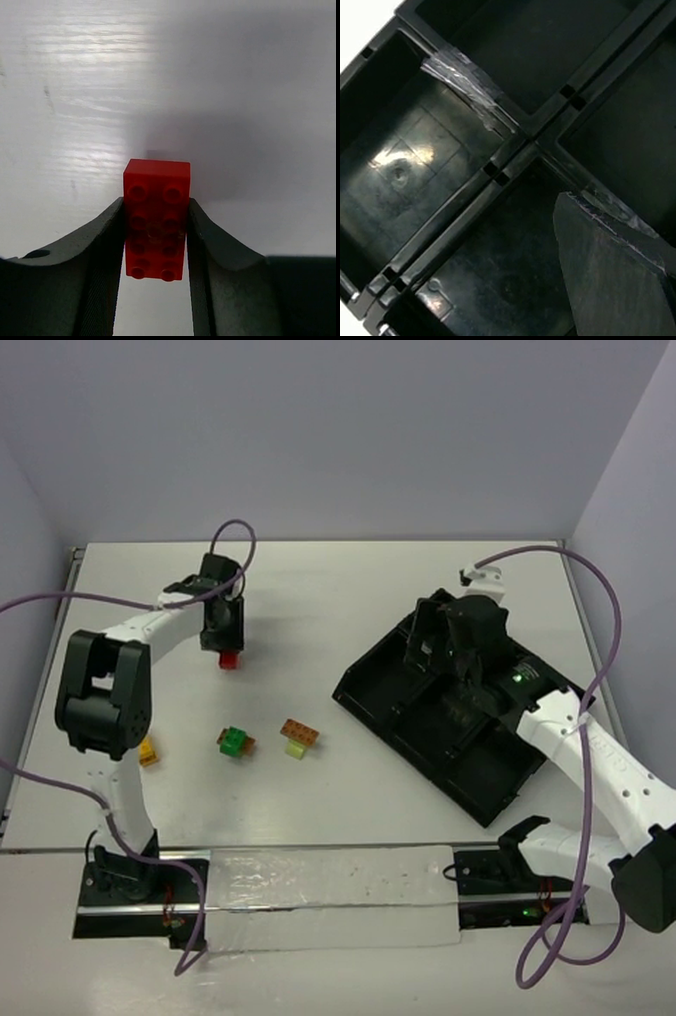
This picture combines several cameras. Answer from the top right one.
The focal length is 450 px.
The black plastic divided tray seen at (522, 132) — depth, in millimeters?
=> 262 millimeters.
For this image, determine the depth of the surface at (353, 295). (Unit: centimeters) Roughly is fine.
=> 30 centimeters.
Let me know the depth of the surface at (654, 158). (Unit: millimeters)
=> 341 millimeters.
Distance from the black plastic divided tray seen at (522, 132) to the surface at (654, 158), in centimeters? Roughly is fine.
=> 12 centimeters.
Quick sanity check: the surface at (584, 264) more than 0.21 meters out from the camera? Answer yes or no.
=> No.
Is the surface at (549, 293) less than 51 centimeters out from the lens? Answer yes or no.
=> Yes.
